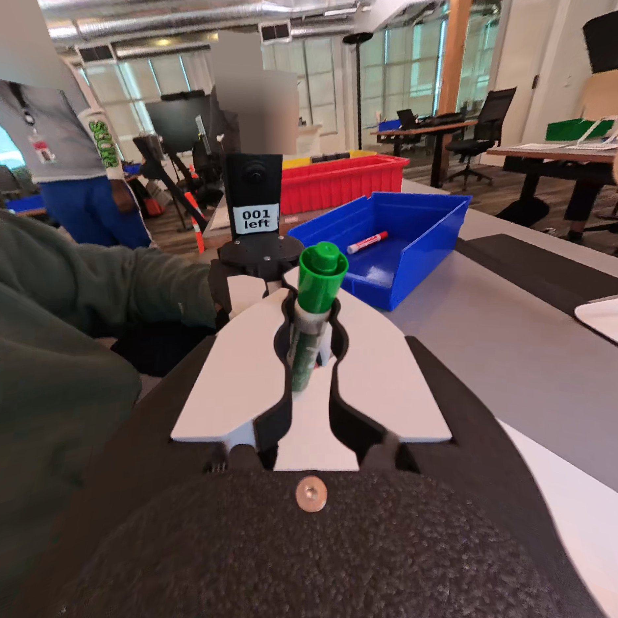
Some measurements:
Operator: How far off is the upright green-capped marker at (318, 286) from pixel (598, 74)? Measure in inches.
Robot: It comes to 89.7 in.
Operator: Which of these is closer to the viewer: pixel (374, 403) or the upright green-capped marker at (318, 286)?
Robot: Pixel (374, 403).
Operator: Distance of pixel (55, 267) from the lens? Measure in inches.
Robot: Maybe 12.9 in.
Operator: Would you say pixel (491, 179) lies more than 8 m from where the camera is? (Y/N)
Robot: N
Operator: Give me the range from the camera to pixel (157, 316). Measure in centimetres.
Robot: The depth is 39.9 cm.
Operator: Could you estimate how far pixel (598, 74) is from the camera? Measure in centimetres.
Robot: That's 134.1 cm.
